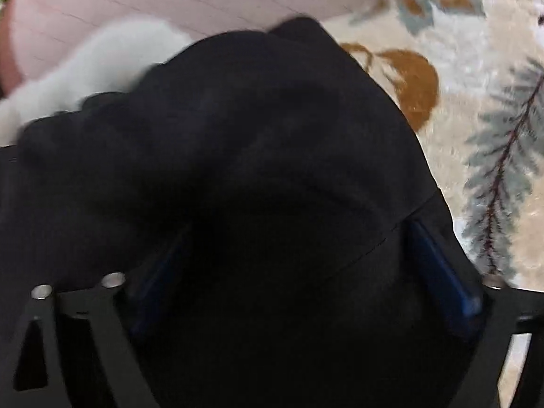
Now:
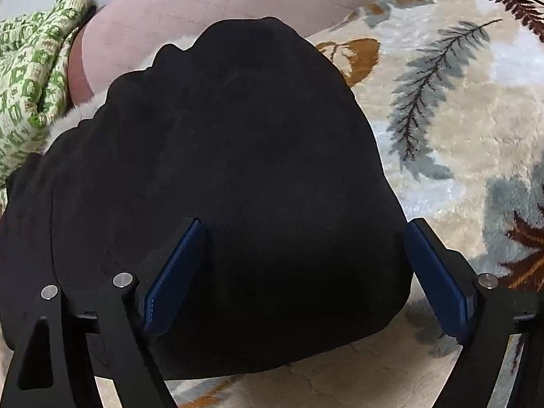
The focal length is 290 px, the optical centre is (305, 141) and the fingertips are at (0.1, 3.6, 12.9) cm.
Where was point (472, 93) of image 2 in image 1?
out of view
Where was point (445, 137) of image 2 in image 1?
[531, 254]
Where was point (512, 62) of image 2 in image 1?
out of view
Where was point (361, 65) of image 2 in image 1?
[413, 100]
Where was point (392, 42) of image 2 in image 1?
[448, 69]
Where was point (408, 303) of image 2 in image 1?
out of view
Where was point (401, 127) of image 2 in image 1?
[481, 233]
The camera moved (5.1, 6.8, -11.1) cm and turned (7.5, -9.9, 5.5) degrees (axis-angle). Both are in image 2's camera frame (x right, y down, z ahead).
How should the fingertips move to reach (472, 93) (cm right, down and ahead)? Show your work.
In image 1: out of view, so can't triangulate
Depth ≈ 20.8 cm
Right of the camera ≈ 13.9 cm
Down from the camera ≈ -4.0 cm
From the fingertips = (right, down, depth) - fingertips = (13.9, -4.0, 20.8) - (0.1, 3.6, 12.9) = (13.8, -7.6, 7.9) cm
If I closed now, would that point be between the fingertips? no
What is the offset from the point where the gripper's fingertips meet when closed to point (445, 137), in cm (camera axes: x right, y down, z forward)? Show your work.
In image 1: (531, 254)
Lens distortion: too large to triangulate
Depth ≈ 19.8 cm
Right of the camera ≈ 10.5 cm
Down from the camera ≈ -0.3 cm
From the fingertips = (right, down, depth) - fingertips = (10.5, -0.3, 19.8) - (0.1, 3.6, 12.9) = (10.4, -3.9, 6.9) cm
If I closed now, would that point be between the fingertips? no
